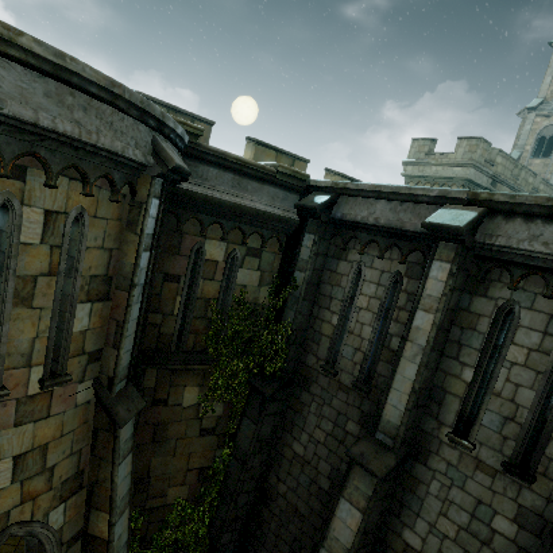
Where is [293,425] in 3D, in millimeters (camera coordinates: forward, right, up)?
(10513, 398, -3748)

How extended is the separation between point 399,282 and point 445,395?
7.76ft

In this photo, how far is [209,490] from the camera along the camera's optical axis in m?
10.5

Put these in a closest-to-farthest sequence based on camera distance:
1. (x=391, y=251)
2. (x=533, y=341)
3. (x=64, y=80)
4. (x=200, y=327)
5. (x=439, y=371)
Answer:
(x=64, y=80)
(x=533, y=341)
(x=439, y=371)
(x=391, y=251)
(x=200, y=327)

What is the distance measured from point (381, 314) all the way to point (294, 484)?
4.64 metres

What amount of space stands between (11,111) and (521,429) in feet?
27.1

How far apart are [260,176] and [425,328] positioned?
4.78 m

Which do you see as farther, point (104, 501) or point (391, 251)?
point (391, 251)

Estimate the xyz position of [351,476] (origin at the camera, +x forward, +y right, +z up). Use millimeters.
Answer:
(8234, 1446, -3939)

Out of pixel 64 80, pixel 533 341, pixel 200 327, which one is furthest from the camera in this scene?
pixel 200 327

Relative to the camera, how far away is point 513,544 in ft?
22.1

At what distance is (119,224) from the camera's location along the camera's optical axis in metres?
6.80

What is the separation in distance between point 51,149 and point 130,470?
595 cm

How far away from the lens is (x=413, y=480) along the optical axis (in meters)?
8.07

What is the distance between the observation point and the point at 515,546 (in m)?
6.71

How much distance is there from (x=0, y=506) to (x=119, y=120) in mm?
5665

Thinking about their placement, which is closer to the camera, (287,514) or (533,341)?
(533,341)

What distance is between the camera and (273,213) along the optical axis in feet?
33.3

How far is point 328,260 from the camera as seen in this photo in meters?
10.5

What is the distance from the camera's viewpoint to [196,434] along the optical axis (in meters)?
10.3

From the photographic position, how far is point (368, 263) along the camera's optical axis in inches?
380

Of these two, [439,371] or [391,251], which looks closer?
[439,371]

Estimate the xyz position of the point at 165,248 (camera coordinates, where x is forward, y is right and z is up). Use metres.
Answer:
(8.97, -2.36, 0.55)
